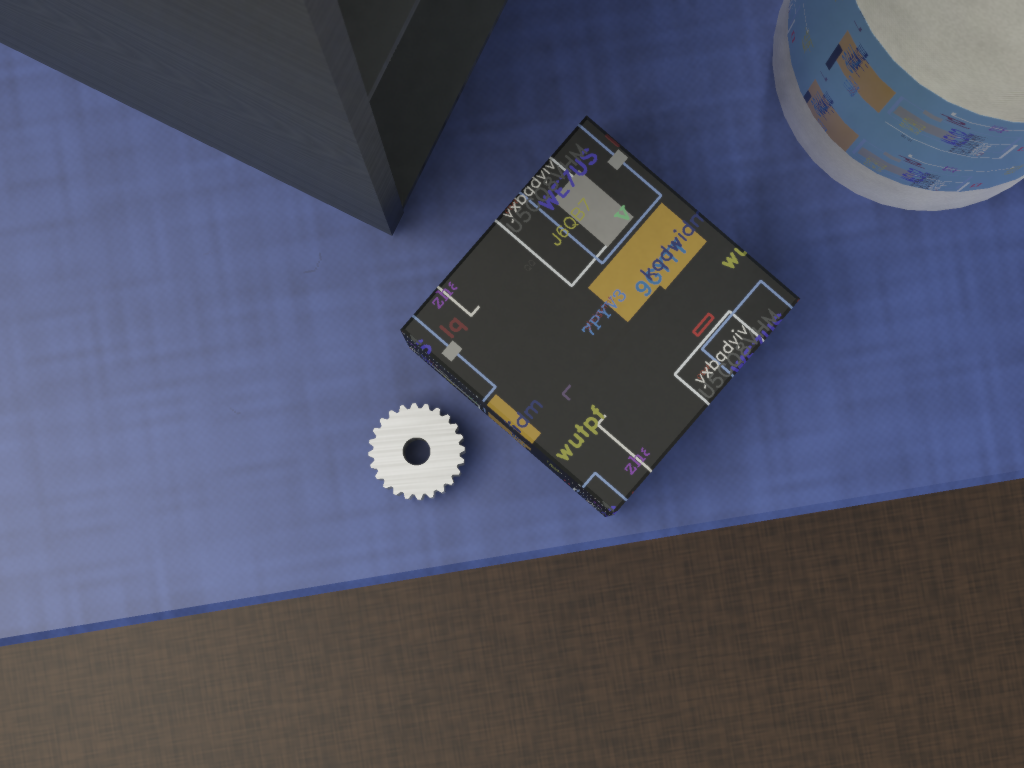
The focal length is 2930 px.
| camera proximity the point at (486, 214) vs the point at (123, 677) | The point at (486, 214). |
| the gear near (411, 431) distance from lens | 695 mm. |
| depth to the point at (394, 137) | 712 mm. |
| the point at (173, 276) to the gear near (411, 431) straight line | 73 mm. |
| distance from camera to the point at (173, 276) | 716 mm. |
